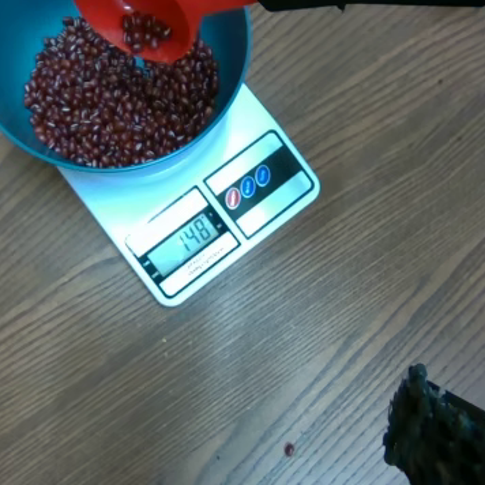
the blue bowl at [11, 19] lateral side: Left
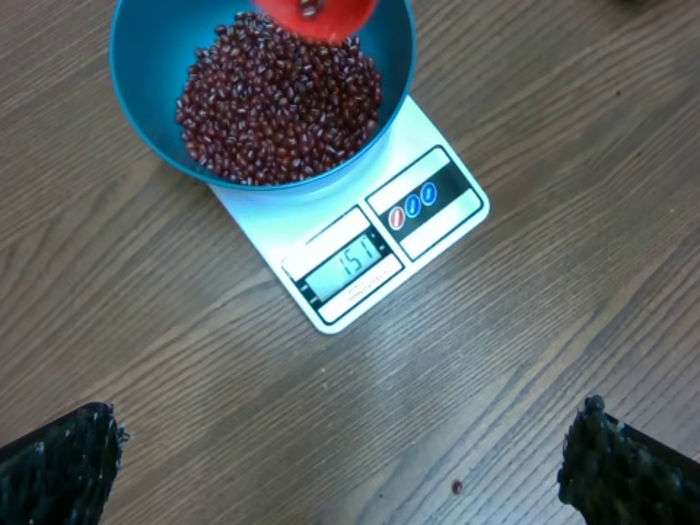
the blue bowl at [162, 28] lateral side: Left
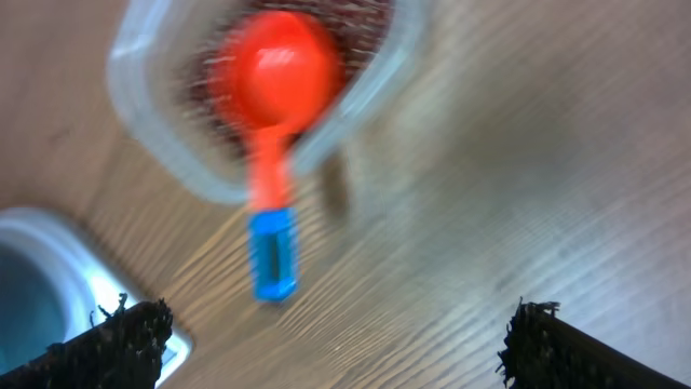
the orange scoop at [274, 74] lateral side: Left
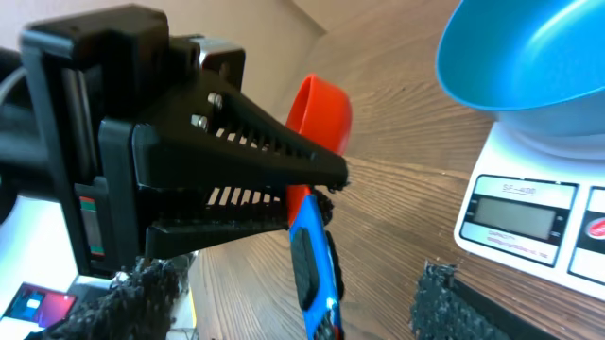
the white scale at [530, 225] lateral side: Right
